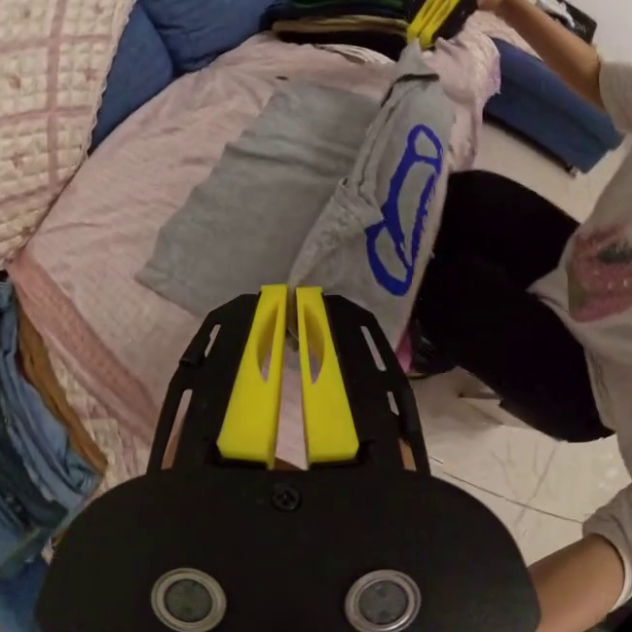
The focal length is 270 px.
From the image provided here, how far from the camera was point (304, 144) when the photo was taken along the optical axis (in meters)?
0.679

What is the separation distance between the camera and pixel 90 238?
0.610 m

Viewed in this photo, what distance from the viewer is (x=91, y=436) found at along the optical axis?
1.681ft

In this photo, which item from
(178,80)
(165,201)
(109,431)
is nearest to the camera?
(109,431)

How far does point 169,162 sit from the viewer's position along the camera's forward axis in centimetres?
67.8

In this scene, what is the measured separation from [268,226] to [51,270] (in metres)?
0.710

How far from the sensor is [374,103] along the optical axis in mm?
728

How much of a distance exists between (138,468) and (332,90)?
1.254 meters

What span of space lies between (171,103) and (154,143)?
0.246 m

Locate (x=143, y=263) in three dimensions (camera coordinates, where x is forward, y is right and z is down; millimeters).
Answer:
(597, -434, -127)

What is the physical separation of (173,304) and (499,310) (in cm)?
71.5

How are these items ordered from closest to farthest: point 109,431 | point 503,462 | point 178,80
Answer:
point 109,431, point 178,80, point 503,462

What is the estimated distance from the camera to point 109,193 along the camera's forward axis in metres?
0.646

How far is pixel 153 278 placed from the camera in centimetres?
58.8

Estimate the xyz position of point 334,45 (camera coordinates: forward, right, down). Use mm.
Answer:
(836, 113, -1182)

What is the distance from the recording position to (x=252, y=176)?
0.654 meters

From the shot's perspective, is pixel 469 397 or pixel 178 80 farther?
pixel 469 397

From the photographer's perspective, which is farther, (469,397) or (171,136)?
(469,397)

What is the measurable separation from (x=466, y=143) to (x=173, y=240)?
3.161ft

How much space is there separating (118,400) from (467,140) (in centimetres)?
127.6

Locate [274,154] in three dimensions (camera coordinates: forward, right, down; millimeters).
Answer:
(666, -111, -444)

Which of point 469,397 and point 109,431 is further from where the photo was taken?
point 469,397

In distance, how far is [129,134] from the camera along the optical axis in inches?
27.52
